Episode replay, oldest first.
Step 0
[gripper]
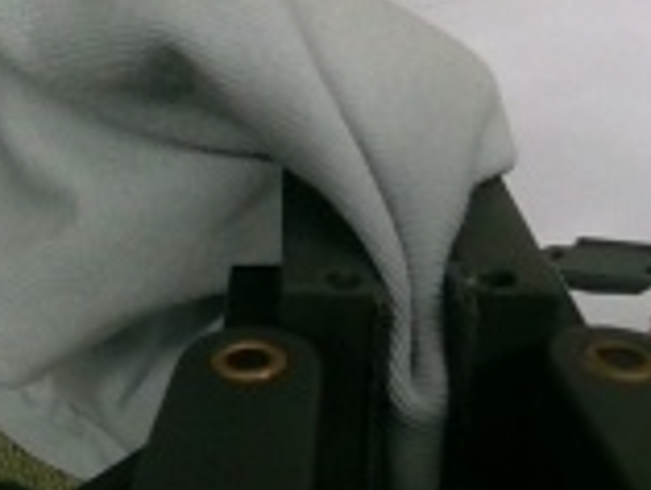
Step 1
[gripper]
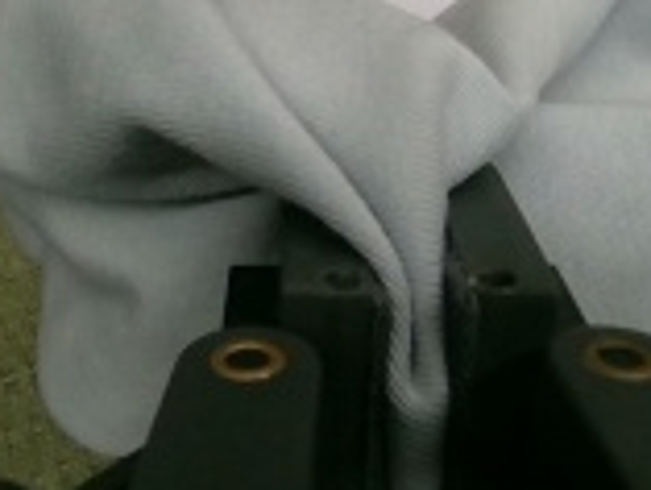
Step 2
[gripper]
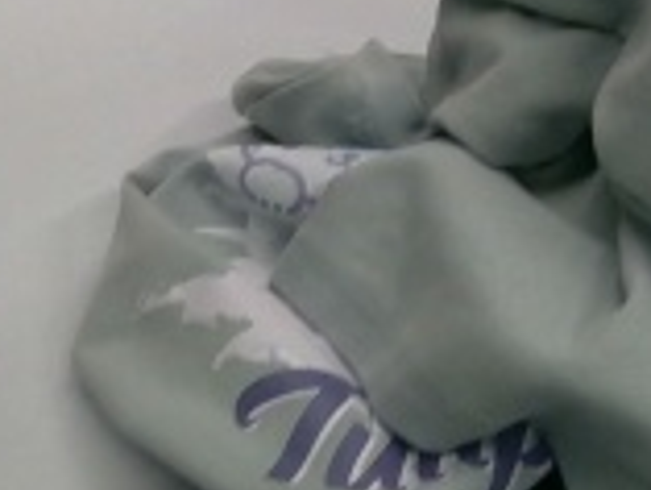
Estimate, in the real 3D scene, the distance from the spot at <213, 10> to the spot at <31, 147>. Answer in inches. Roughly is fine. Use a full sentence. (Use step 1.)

The distance from the spot at <213, 10> to the spot at <31, 147> is 1 inch.

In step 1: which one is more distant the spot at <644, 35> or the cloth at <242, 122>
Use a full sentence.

Measured from the camera, the farther of the spot at <644, 35> and the cloth at <242, 122> is the spot at <644, 35>.

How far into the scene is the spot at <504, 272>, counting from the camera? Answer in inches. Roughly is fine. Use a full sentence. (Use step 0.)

The estimated depth of the spot at <504, 272> from the camera is 3 inches.

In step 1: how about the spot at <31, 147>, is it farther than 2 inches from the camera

yes

